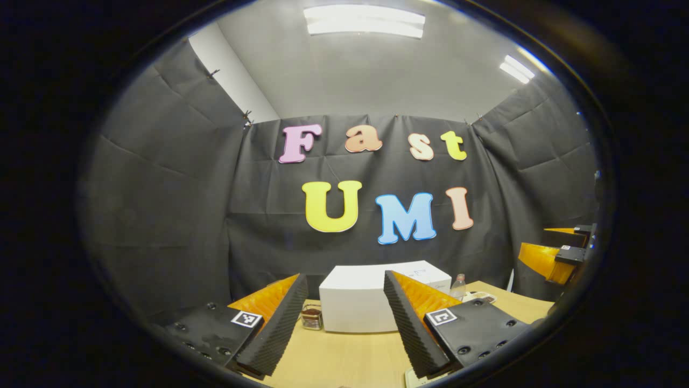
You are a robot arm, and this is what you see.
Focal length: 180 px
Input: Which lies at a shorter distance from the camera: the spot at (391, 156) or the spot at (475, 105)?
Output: spot at (391, 156)
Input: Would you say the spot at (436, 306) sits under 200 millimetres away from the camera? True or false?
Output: True.
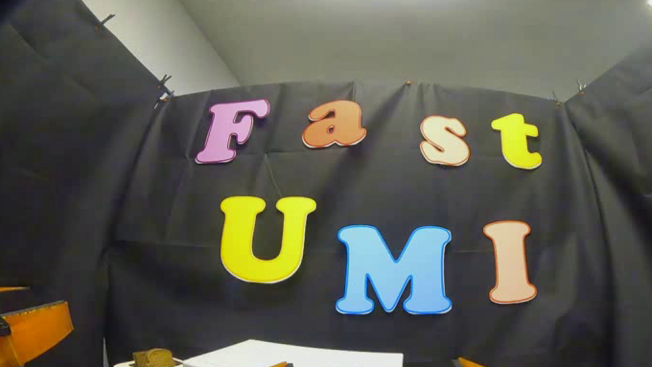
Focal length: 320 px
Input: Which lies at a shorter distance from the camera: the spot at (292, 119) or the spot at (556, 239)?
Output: spot at (556, 239)
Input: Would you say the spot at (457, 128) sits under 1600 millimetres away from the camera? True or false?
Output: True.
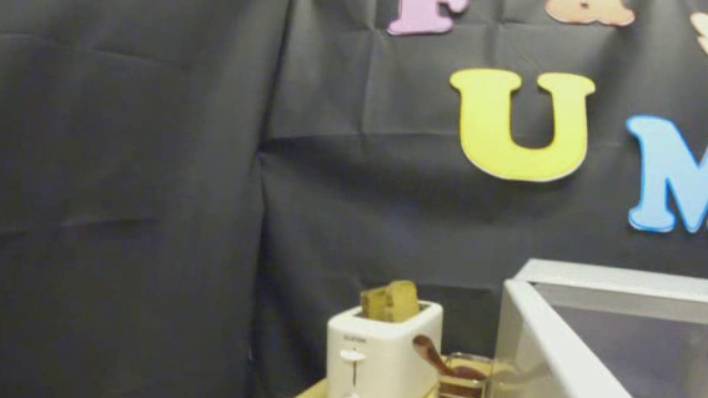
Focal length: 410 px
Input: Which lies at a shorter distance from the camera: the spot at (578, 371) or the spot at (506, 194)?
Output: spot at (578, 371)
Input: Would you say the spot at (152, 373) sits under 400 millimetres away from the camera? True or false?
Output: False.
